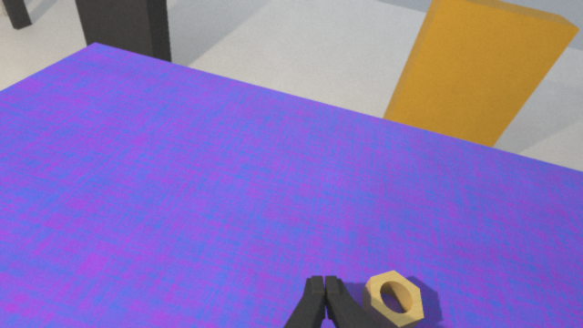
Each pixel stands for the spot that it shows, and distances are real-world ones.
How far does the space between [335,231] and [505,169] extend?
0.18 metres

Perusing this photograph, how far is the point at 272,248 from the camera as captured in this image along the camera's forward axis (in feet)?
0.61

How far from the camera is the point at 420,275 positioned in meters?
0.19

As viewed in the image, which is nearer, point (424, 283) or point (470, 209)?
point (424, 283)

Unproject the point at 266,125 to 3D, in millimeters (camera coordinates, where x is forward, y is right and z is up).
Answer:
(272, -21, 32)

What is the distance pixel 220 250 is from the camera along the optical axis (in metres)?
0.18

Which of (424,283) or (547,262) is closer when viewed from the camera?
(424,283)

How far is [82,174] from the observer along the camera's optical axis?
7.95 inches

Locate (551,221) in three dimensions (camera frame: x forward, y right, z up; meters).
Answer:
(0.241, 0.193, -0.043)

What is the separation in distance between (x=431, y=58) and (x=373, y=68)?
4.096ft

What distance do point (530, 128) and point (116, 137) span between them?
2.68m

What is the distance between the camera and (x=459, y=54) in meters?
1.30

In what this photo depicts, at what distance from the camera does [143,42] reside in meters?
1.66

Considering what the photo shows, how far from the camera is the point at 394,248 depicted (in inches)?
7.84

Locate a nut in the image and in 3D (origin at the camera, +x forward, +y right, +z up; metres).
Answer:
(399, 293), at (0.170, 0.057, -0.068)

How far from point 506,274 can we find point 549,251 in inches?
1.88

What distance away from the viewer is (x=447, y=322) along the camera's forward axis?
170mm

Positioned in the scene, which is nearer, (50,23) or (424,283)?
(424,283)
